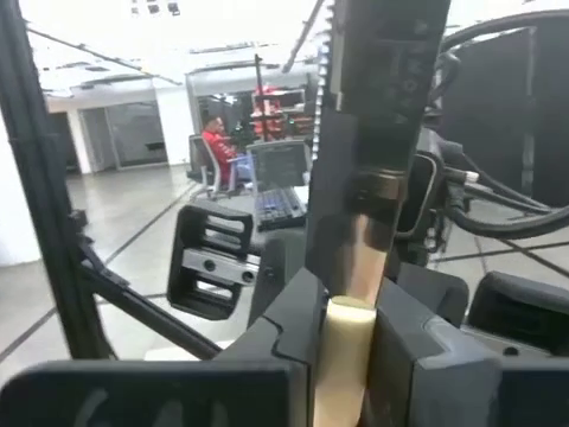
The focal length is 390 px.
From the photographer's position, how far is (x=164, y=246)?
3831 mm

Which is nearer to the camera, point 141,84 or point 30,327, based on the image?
point 30,327

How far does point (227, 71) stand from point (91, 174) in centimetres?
222.4

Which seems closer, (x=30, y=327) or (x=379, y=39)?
(x=379, y=39)

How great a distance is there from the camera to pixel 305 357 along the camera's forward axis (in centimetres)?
6.0

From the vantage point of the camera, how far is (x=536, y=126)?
3326 mm

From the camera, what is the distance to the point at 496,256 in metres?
2.985

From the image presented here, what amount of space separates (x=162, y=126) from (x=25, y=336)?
9.838ft

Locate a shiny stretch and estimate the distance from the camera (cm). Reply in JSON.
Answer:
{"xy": [371, 242], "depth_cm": 7.9}

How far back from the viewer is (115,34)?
4.637m

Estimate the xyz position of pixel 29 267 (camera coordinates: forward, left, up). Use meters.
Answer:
(3.971, 2.613, -0.552)

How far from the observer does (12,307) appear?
3.061 m

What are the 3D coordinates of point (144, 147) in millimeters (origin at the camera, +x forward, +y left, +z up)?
(4948, 1788, 840)

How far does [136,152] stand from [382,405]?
530.5cm

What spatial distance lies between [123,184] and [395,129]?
17.712 feet

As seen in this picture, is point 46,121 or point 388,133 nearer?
point 388,133

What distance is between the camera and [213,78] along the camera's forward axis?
4778mm

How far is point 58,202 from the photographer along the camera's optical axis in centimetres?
44.9
